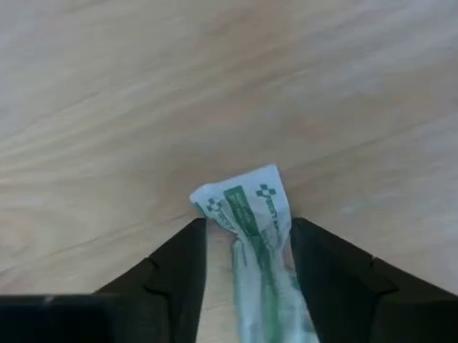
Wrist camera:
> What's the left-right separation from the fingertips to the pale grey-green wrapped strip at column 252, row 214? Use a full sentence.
Lining my fingers up with the pale grey-green wrapped strip at column 252, row 214 takes a sideways move of 0.1 cm right.
